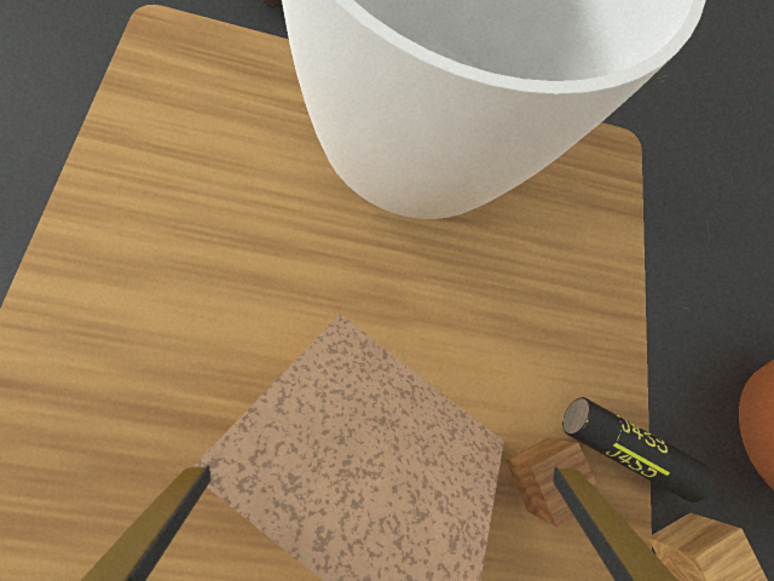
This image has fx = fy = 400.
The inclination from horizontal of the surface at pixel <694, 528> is 90 deg.
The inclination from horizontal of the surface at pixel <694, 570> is 89 deg.
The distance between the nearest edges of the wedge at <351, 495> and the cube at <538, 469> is 0.005 m.
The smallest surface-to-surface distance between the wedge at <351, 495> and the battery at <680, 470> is 0.032 m.
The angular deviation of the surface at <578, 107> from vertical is 1 deg.
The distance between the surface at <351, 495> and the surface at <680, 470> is 0.163 m.
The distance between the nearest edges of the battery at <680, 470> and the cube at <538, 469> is 0.006 m.
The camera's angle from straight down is 18 deg.
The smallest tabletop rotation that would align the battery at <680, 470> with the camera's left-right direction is 28 deg.
